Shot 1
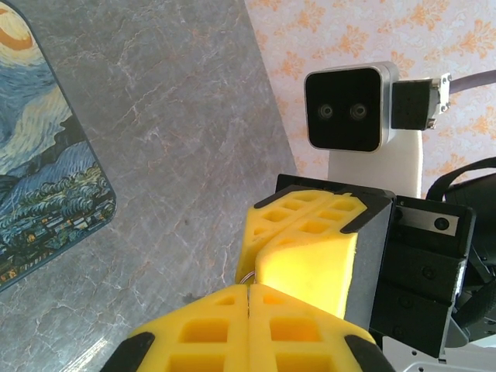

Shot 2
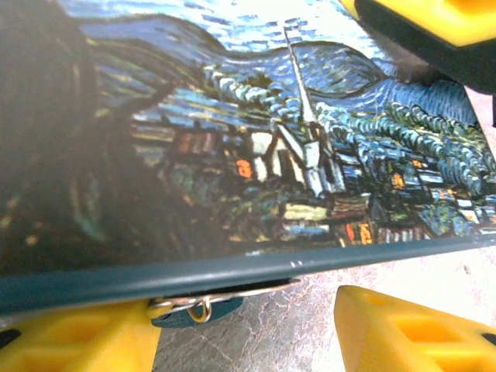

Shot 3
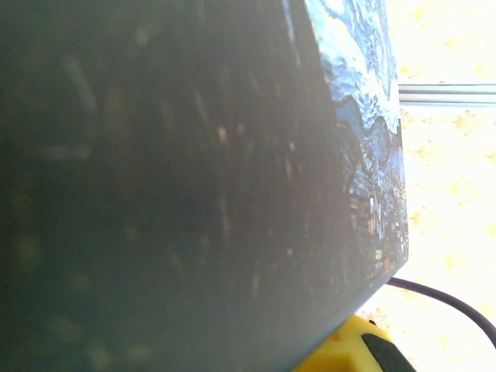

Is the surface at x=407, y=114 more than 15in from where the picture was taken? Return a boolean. True
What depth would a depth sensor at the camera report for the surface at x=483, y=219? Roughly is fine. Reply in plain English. The distance from the camera to the surface at x=483, y=219 is 22in.
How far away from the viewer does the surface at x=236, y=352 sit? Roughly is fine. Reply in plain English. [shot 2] As far as I can tell, the surface at x=236, y=352 is 4in from the camera.
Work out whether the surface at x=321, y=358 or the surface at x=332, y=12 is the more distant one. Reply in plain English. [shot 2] Of the surface at x=321, y=358 and the surface at x=332, y=12, the more distant from the viewpoint is the surface at x=321, y=358.
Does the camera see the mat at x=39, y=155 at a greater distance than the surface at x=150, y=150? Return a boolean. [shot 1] False
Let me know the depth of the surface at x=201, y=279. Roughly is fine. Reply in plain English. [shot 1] The surface at x=201, y=279 sits 14in from the camera.
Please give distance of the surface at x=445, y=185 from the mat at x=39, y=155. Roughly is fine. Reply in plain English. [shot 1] From the surface at x=445, y=185 to the mat at x=39, y=155 it is 10in.
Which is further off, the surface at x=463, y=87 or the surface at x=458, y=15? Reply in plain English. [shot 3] Between the surface at x=463, y=87 and the surface at x=458, y=15, the more distant from the lens is the surface at x=463, y=87.
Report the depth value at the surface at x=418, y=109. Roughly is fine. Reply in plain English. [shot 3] The photo places the surface at x=418, y=109 at a depth of 26in.
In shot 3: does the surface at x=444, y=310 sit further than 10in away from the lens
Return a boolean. True
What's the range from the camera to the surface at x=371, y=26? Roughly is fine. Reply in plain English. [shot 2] The estimated depth of the surface at x=371, y=26 from the camera is 3in.
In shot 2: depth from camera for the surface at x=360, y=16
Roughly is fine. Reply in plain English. Looking through the camera, the surface at x=360, y=16 is about 3in away.
